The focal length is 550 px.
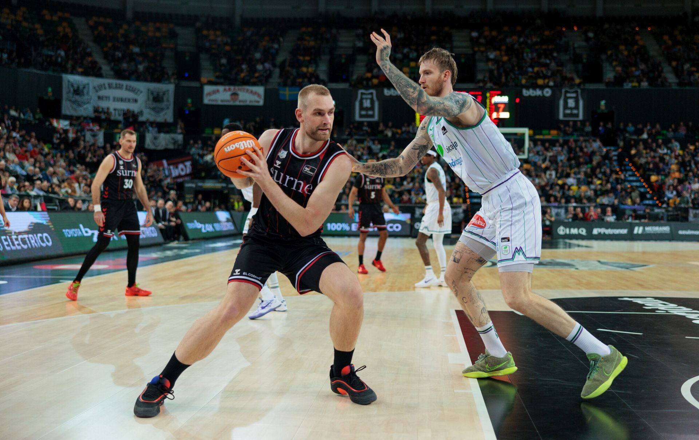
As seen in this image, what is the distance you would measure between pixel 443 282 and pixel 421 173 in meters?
19.5

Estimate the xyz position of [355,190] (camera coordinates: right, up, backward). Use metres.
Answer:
(0.11, 0.59, -10.95)

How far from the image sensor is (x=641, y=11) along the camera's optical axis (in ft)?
115

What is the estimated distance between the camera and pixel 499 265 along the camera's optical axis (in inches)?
145

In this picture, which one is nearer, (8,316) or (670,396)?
(670,396)

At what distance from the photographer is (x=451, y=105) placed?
327 cm

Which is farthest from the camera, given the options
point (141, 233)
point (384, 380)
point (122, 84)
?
point (122, 84)

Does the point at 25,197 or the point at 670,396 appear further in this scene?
the point at 25,197

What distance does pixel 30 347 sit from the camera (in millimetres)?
4625

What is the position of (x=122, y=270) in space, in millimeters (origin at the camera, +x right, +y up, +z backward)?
(-4233, -935, -10305)

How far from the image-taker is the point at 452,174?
28.9 meters

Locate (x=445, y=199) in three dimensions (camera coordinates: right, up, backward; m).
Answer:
(1.59, 0.34, -9.16)

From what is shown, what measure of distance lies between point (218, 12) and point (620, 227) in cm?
2750

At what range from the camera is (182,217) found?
1877 centimetres

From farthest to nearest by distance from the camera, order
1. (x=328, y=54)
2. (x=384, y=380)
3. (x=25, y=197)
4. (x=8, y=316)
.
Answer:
(x=328, y=54), (x=25, y=197), (x=8, y=316), (x=384, y=380)

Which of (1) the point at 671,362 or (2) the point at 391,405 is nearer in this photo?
(2) the point at 391,405

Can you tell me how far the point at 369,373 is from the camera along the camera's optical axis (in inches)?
159

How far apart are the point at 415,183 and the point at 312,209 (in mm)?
23779

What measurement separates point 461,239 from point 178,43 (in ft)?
112

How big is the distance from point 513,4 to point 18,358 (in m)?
37.3

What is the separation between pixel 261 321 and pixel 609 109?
29.9 m

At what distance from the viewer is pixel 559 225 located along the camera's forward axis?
2250 cm

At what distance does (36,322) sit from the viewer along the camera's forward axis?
18.6 ft
